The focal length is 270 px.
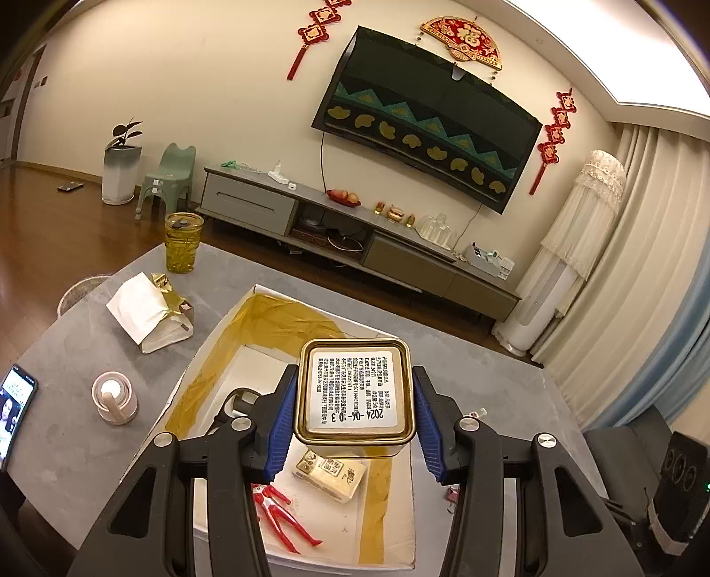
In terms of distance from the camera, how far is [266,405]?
3.40 inches

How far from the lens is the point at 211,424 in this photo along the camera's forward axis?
280mm

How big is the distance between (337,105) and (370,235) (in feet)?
2.82

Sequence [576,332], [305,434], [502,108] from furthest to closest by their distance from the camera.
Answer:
[576,332] > [502,108] > [305,434]

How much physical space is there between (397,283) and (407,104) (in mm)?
1151

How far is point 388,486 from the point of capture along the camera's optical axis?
22.6 cm

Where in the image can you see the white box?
(212, 350)

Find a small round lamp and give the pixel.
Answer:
(114, 398)

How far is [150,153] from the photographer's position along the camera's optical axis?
147.3cm

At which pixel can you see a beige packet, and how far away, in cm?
[331,473], 27.0 cm

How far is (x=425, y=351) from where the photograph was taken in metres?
0.61

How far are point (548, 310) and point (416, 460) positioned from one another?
191.0 centimetres

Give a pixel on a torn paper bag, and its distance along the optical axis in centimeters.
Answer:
[146, 311], 30.9 centimeters

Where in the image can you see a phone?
(14, 407)

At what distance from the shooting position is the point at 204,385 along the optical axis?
27.0cm

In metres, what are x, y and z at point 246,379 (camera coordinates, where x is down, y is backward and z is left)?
(0.115, -0.363, 0.158)

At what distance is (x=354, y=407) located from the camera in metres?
0.10

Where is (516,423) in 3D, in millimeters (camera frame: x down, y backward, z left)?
(282, -502, -374)

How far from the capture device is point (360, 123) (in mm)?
1416

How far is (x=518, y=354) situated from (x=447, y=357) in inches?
66.56

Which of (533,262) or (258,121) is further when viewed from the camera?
(533,262)

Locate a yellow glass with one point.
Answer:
(183, 241)
